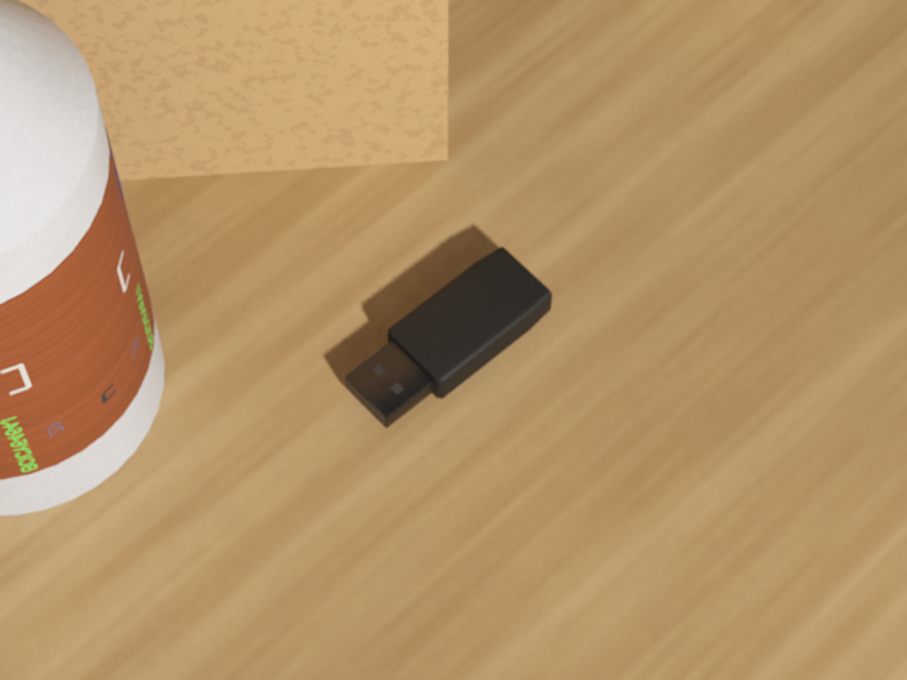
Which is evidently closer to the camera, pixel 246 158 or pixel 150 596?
pixel 150 596

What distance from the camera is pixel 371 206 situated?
1.273 feet

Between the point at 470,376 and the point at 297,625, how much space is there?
0.059 meters

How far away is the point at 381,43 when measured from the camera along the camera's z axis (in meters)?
0.359

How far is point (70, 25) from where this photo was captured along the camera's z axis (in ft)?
1.140

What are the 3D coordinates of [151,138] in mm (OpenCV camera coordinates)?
(-60, -40, 379)

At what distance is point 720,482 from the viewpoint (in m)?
0.358

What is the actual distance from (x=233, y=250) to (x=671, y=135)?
0.093m

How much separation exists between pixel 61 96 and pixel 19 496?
88 millimetres

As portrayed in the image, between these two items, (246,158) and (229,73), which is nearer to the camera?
(229,73)

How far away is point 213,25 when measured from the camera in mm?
351

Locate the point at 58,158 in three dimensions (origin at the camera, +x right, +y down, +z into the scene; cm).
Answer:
(-5.9, -2.7, 28.9)

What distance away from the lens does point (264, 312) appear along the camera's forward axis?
14.79 inches

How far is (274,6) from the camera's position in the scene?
34.7 centimetres

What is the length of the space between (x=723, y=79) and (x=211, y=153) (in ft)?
0.355

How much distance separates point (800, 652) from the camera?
34.1 centimetres

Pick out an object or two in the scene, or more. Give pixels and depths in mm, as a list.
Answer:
- USB stick (451, 336): 364 mm

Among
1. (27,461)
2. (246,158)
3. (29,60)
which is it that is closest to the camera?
(29,60)
